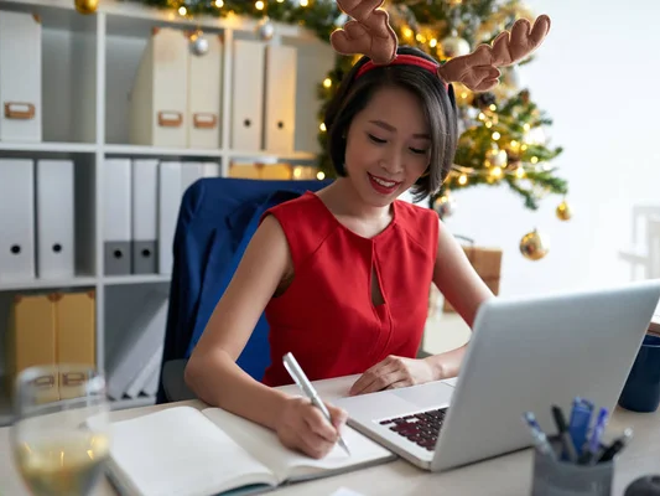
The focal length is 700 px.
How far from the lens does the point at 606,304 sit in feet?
2.50

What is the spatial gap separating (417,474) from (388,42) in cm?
74

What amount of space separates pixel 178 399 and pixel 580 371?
71 cm

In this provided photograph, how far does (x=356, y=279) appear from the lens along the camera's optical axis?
51.3 inches

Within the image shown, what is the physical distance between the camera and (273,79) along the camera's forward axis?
99.5 inches

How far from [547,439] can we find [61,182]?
1.99 m

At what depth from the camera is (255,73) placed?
2495 mm

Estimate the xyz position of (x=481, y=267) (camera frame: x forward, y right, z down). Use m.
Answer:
(2.61, 0.56, 0.07)

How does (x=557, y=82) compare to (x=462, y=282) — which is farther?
(x=557, y=82)

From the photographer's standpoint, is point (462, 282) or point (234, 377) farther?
point (462, 282)

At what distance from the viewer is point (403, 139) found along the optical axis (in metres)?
1.21

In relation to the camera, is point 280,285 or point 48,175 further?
point 48,175

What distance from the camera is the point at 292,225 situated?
1.27 metres

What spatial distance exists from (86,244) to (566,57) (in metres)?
2.69

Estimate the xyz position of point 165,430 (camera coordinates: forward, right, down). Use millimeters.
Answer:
(815, -192, 212)

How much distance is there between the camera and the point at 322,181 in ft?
5.48

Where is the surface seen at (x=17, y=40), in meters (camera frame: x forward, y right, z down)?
(2.14, -0.95, -0.63)

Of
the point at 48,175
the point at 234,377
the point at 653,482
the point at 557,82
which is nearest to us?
the point at 653,482

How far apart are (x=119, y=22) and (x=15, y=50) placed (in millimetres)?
377

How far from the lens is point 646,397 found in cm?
100

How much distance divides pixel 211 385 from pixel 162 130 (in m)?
1.56

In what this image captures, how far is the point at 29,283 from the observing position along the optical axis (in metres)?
2.25

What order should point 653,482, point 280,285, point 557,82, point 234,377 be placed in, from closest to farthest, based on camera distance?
point 653,482
point 234,377
point 280,285
point 557,82
